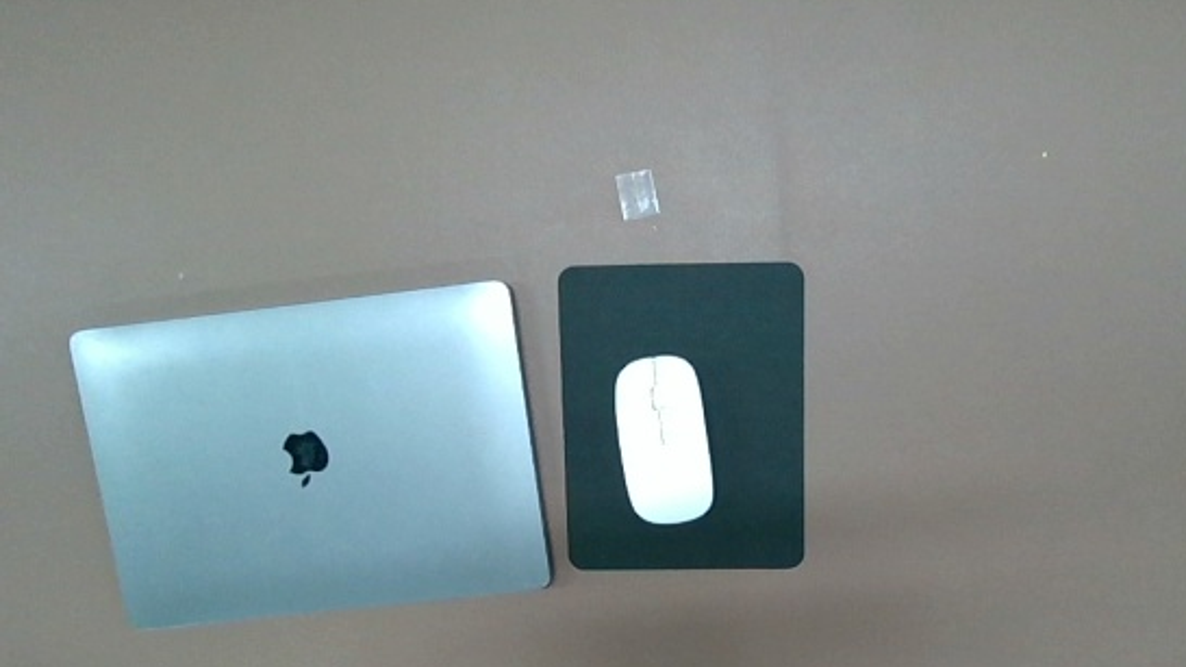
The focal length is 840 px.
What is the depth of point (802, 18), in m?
0.53
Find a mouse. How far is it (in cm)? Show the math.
Pixel: (659, 405)
Edge pixels: (652, 358), (673, 522)
Size in the image = √((673 - 652)² + (522 - 358)²) = 165 px
True size ≈ 11.0 cm
Depth = focal length × true size / size in the image = 840 × 11.0 / 165 = 56.0 cm
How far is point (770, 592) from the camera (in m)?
0.59
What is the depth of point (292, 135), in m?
0.55
